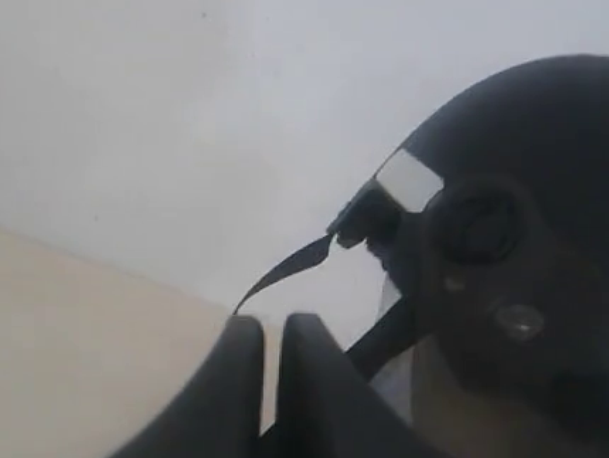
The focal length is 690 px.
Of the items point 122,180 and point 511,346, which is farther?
point 122,180

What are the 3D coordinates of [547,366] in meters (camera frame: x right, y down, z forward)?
(0.077, 0.043, 0.227)

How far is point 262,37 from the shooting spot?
2.150 feet

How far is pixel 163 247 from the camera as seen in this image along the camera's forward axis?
73.5 centimetres

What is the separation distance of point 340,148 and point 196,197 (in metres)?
0.160

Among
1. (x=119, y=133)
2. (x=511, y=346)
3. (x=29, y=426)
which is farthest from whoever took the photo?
(x=119, y=133)

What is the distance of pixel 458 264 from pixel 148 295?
1.879ft

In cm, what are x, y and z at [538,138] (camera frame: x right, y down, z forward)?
(8.4, -3.3, 25.4)

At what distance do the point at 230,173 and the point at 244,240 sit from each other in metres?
0.083

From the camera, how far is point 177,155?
2.251 feet

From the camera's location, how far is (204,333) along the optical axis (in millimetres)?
759

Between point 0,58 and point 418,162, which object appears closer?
point 418,162

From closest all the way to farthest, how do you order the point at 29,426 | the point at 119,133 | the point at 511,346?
the point at 511,346 → the point at 29,426 → the point at 119,133

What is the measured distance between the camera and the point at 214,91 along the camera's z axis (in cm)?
66.5

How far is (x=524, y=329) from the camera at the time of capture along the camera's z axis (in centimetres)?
22.9

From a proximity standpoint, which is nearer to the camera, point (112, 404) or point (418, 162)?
point (418, 162)

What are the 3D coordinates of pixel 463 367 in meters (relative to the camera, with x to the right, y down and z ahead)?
(0.053, 0.046, 0.237)

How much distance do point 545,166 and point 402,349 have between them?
0.266 ft

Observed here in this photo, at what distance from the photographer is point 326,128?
0.716m

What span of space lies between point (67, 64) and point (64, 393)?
0.285 m

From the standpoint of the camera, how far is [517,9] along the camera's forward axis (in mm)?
721

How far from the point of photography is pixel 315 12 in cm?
66.0

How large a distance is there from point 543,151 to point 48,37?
1.602 ft
